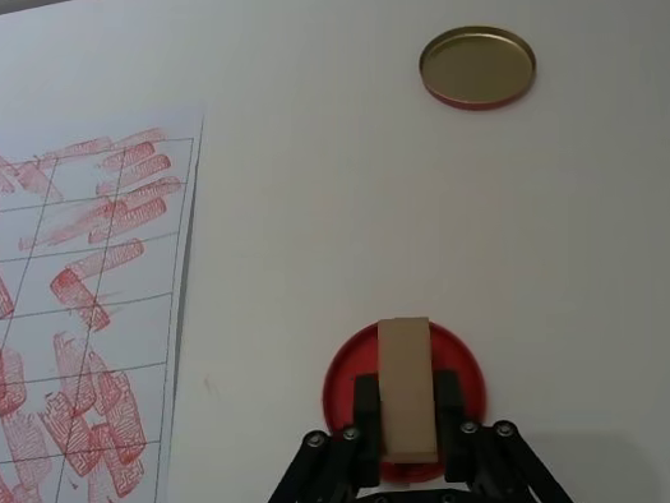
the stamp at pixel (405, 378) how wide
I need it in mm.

About 17 mm, judging by the image.

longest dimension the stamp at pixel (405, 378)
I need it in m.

Best guess, 0.047 m.

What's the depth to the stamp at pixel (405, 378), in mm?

Somewhere near 164 mm.

